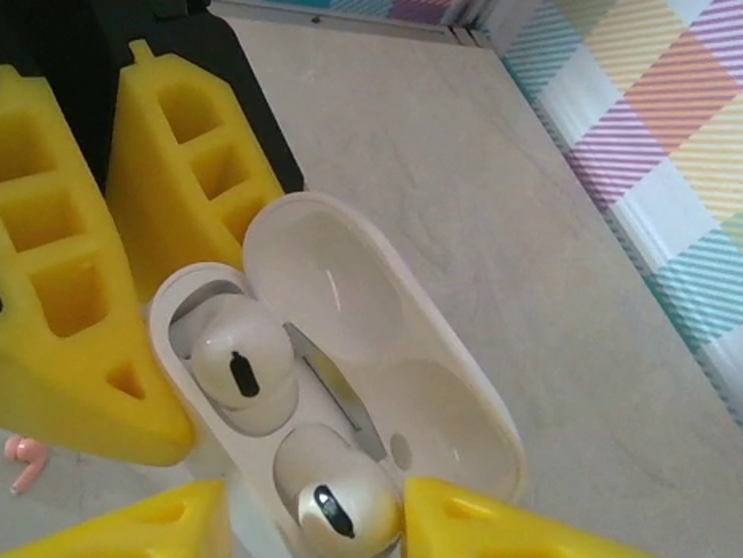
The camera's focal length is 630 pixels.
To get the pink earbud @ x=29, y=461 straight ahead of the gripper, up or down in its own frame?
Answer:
Down.
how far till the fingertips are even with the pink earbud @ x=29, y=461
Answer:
19 centimeters.
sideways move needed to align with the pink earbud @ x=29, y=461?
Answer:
Left 15 centimeters.
